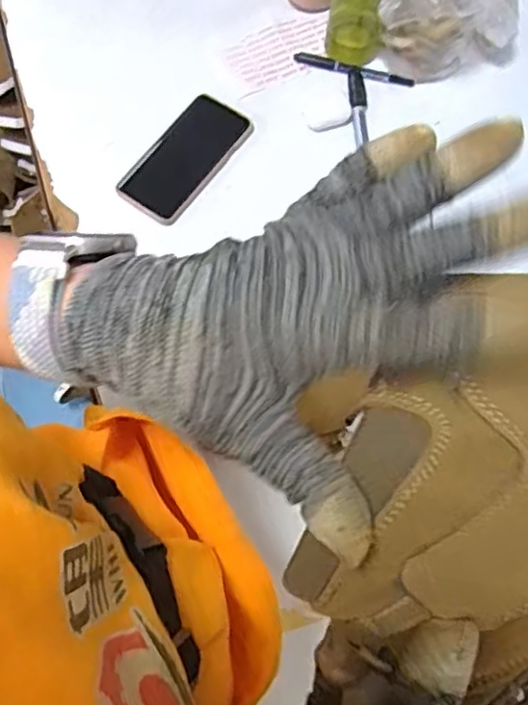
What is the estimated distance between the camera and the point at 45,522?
0.833 ft

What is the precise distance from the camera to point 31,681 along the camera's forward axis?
0.719 feet

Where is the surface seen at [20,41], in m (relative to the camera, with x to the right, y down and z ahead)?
(-0.312, -0.398, 0.792)

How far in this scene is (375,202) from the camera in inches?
9.58

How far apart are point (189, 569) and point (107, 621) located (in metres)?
0.11

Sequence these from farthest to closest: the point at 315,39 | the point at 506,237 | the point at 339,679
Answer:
the point at 315,39, the point at 339,679, the point at 506,237

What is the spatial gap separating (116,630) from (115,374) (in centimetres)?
12.2

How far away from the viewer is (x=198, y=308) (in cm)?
23.3

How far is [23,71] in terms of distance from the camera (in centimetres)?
77.8

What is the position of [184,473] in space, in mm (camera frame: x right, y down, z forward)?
(-56, 83, 447)

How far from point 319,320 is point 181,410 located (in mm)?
62

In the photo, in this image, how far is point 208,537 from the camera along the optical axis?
438 mm

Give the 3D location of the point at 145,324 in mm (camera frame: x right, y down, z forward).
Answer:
(-45, -11, 239)

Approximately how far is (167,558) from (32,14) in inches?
29.48

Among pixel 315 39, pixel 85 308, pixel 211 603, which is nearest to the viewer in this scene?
pixel 85 308

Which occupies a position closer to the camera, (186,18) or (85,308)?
(85,308)

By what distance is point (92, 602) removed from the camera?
27.9 centimetres

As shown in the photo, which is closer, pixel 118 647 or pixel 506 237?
pixel 506 237

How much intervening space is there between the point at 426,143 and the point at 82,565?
0.22 meters

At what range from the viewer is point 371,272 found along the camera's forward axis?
0.738 feet

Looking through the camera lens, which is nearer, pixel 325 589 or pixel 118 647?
pixel 325 589

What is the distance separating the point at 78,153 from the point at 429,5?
1.344ft

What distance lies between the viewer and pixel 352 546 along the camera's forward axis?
0.22 meters
